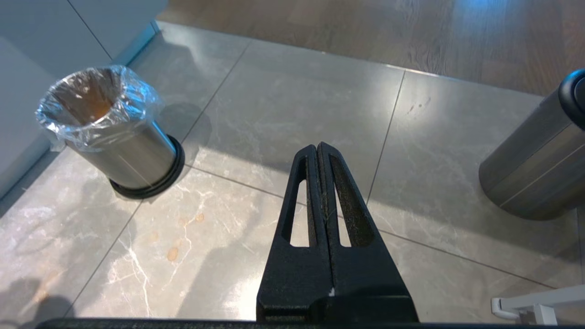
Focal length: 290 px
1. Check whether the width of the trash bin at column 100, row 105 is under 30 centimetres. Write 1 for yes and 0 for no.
1
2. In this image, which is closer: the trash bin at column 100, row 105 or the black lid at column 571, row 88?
The black lid.
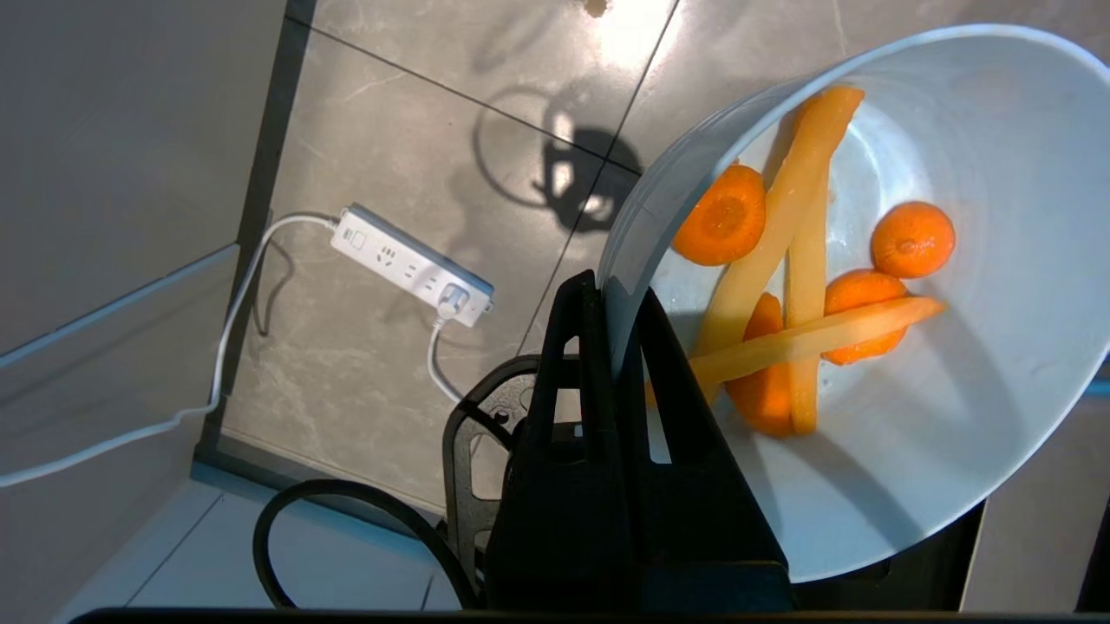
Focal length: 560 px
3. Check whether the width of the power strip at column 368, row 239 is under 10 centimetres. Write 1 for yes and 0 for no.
1
